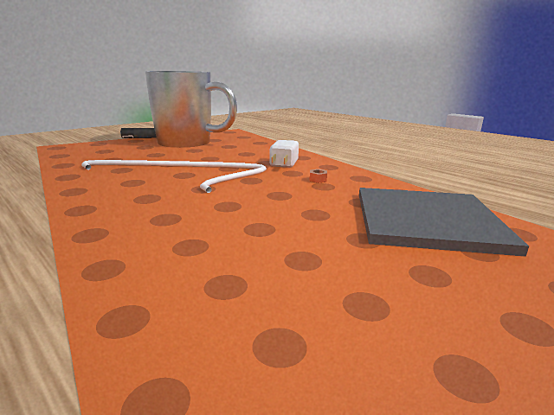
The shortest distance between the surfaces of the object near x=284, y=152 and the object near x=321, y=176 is 3.1 centimetres.
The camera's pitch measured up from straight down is 68 deg.
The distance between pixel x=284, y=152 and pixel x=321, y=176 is 6.1 centimetres.
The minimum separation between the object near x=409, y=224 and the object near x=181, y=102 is 21.7 centimetres.
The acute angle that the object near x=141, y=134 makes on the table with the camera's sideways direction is 9 deg.
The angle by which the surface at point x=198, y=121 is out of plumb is 5 deg.
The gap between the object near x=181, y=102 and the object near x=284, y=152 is 8.2 centimetres.
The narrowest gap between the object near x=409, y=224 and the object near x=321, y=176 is 4.1 centimetres.
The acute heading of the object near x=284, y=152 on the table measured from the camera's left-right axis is 78 deg.
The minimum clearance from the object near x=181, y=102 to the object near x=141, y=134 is 1.0 centimetres.
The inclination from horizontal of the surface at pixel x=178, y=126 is 85 deg.
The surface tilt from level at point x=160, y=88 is 89 deg.
